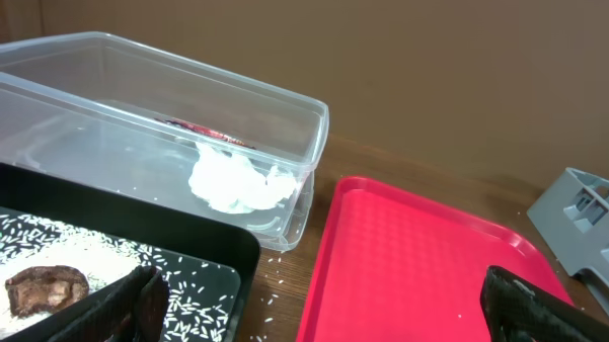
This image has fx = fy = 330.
Question: Where's the black tray @ column 46, row 196 relative to the claw, left or right?
Answer: Left

Question: depth of the black tray @ column 46, row 196
Answer in cm.
Answer: 27.5 centimeters

